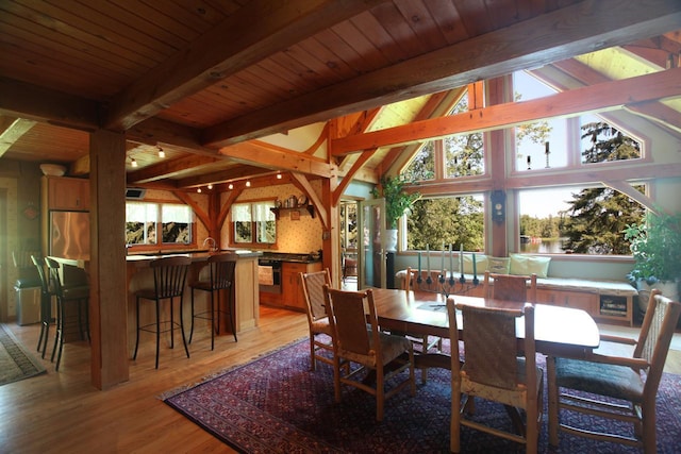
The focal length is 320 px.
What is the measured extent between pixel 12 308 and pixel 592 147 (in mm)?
9683

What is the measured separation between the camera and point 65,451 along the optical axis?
6.58ft

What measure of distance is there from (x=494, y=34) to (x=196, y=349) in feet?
13.1

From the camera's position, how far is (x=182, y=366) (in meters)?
3.23

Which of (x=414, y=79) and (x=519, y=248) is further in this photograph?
(x=519, y=248)

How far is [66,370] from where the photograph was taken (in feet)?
10.4

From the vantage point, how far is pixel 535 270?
5.49m

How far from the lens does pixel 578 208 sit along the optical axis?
5.52 m

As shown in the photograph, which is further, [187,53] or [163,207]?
[163,207]

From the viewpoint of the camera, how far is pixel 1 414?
241cm

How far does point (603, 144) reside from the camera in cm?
520

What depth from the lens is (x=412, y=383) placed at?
2543 mm

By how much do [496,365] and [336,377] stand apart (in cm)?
119

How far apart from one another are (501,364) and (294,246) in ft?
17.1

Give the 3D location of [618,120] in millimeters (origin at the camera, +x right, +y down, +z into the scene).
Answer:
(4275, -1635, 4977)

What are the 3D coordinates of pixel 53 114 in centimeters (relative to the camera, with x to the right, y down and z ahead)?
(-222, -87, 251)

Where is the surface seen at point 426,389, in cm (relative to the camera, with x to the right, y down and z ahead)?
(71, 135, 269)

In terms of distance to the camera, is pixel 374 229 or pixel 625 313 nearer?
pixel 625 313

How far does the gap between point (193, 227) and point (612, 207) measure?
858 centimetres

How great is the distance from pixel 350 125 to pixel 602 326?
4.91 meters

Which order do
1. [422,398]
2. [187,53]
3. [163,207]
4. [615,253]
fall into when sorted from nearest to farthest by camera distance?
1. [187,53]
2. [422,398]
3. [615,253]
4. [163,207]

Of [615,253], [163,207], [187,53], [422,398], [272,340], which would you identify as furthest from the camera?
[163,207]

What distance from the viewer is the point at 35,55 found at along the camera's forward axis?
2021mm
